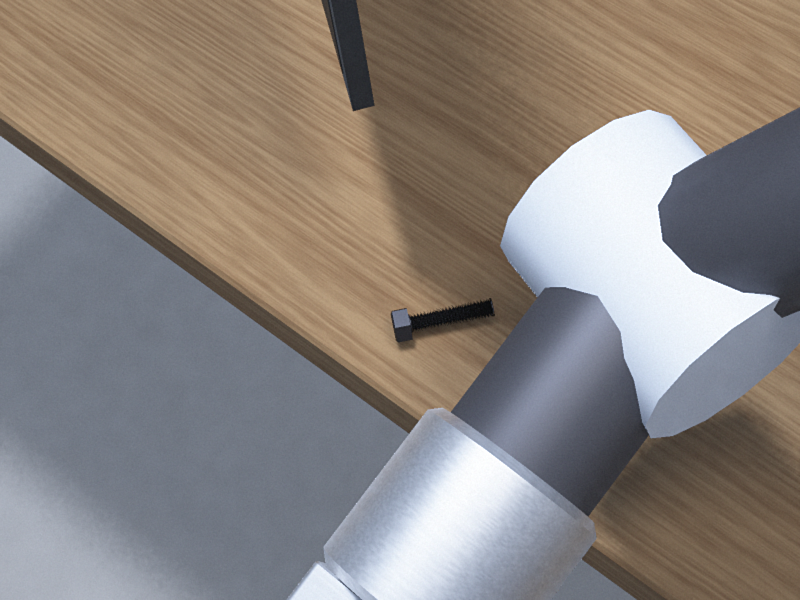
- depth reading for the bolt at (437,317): 60.5 cm.
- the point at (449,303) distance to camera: 61.7 cm.
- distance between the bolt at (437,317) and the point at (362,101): 10.7 cm.
